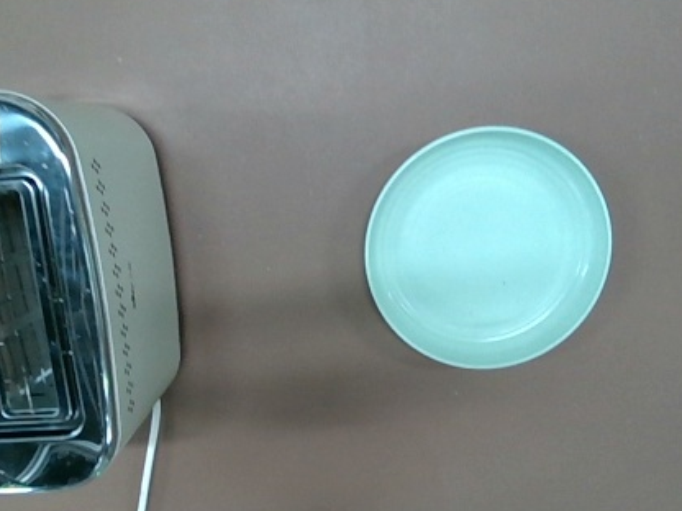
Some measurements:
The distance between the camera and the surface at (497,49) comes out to 516 mm.
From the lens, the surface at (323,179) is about 532 mm away.
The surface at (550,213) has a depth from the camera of 531 mm.
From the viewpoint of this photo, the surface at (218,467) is 576 mm away.
